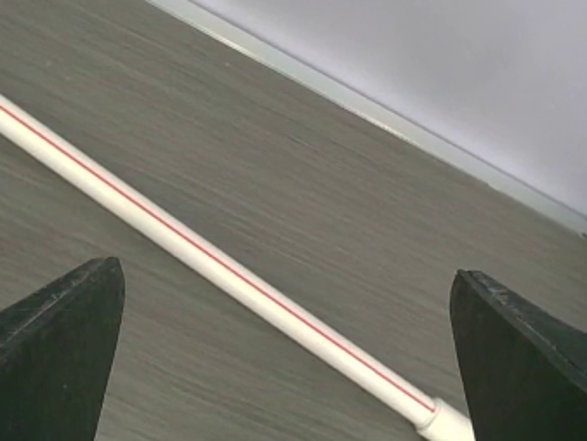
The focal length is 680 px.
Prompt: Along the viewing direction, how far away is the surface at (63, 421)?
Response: 0.117 m, roughly.

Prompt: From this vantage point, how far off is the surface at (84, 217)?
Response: The camera is 0.545 m from the surface at (84, 217).

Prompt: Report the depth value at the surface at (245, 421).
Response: Close to 0.533 m.

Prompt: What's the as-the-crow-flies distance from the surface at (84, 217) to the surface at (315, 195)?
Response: approx 0.203 m

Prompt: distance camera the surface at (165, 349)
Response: It's 0.532 m away.

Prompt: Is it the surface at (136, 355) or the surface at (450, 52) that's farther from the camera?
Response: I think the surface at (450, 52).

